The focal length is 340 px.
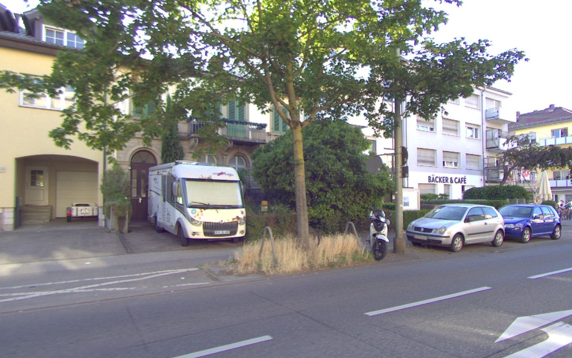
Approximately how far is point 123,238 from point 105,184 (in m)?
4.19

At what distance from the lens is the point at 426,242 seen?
38.8 ft

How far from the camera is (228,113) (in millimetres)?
18752

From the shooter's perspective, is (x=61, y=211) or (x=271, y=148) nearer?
(x=271, y=148)

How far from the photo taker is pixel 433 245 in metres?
11.3

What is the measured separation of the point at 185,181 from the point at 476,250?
957 cm

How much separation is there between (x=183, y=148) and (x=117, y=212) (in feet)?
15.8

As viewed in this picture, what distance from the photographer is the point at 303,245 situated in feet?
27.6

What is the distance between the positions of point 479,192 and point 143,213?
75.6 ft

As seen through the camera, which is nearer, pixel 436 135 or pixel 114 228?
pixel 114 228

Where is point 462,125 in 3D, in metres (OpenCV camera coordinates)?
(16.32, -4.77, 31.61)

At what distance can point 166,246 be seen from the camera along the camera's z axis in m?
10.1

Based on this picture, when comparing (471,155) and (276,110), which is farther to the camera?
(471,155)

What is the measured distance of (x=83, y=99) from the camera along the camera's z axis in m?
6.60

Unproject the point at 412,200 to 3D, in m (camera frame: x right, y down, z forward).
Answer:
(6.58, 1.08, 17.61)

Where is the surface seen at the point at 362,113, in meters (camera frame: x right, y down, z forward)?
(2.27, -1.88, 10.10)

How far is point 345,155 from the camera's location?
1480 cm

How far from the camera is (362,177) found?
13251mm

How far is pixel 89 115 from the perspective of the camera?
7059mm

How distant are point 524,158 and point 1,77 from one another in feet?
96.9

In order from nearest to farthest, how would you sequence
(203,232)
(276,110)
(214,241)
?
(276,110) < (203,232) < (214,241)

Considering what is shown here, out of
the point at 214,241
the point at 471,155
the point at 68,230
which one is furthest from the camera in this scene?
the point at 471,155

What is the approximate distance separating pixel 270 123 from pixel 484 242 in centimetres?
1301
